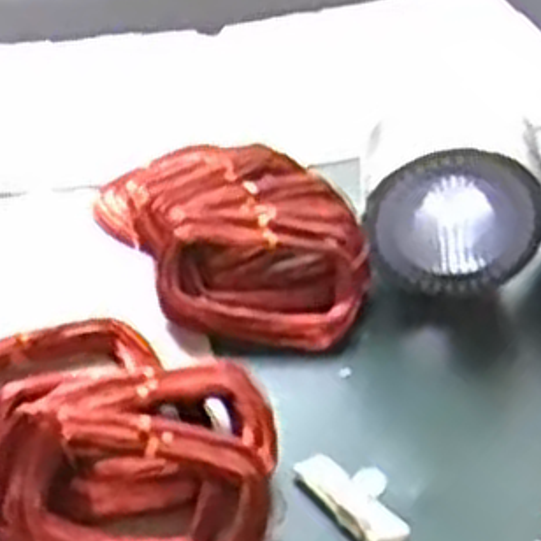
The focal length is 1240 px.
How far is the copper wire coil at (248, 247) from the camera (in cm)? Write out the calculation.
Edge pixels: (95, 222), (359, 222)
True size ~ 24.2 cm
Size in pixels = 359 - 95 = 264 px
Distance = focal length * true size / size in pixels = 1240 * 24.2 / 264 = 113.7 cm
